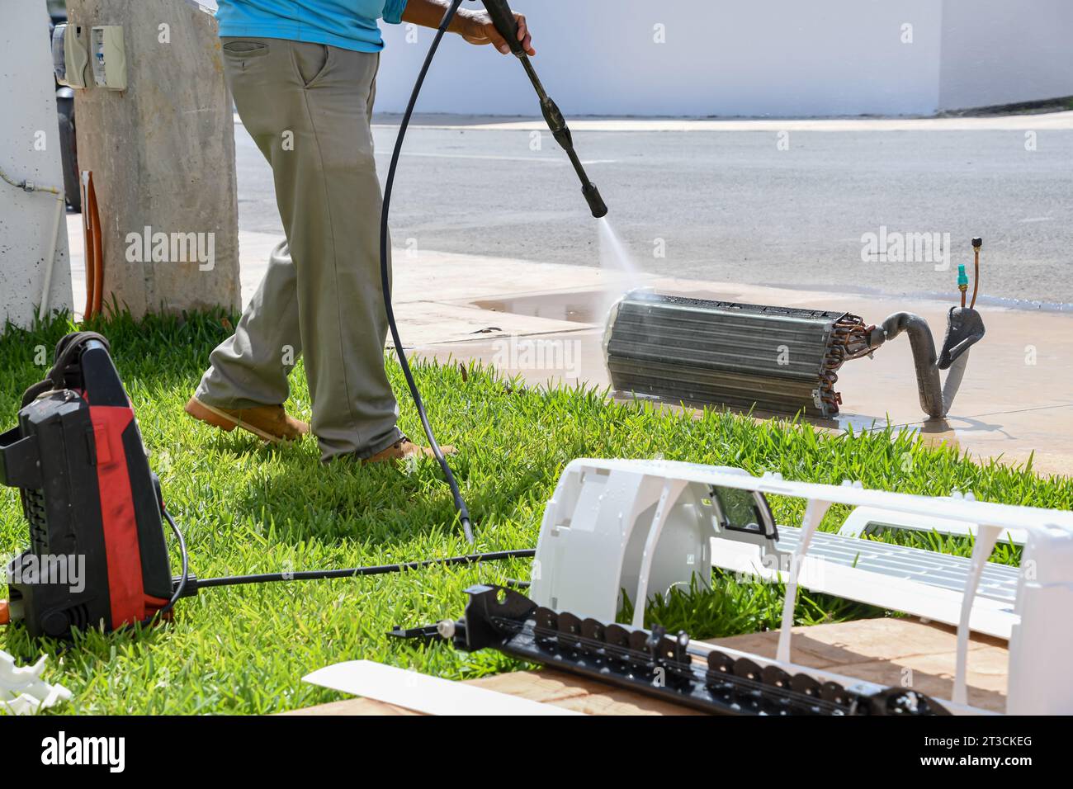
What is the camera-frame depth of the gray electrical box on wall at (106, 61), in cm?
628.5
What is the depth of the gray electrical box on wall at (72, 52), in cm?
634.8
